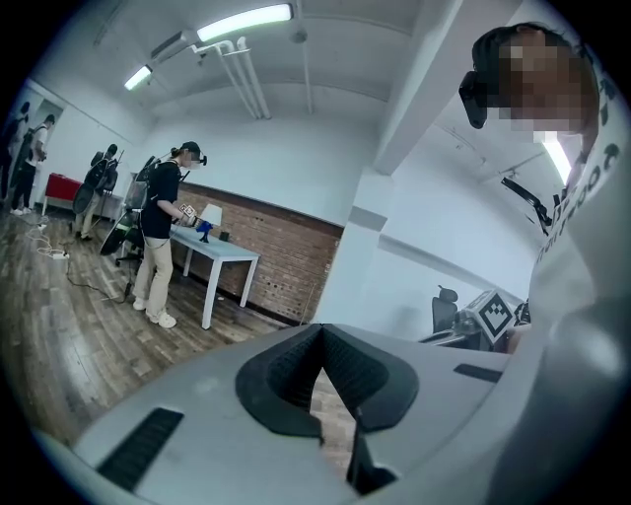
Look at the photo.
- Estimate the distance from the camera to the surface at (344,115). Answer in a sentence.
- The surface at (344,115) has a depth from the camera of 1.77 m.
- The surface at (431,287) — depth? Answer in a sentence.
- Along the camera's viewing axis, the surface at (431,287) is 1.80 m out.
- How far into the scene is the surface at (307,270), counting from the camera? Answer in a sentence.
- The camera is separated from the surface at (307,270) by 1.85 m.
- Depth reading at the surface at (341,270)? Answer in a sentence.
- The picture puts the surface at (341,270) at a depth of 1.65 m.
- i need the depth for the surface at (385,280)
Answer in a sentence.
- The picture puts the surface at (385,280) at a depth of 1.81 m.
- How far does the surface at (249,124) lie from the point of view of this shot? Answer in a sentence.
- In camera coordinates, the surface at (249,124) has a depth of 1.80 m.
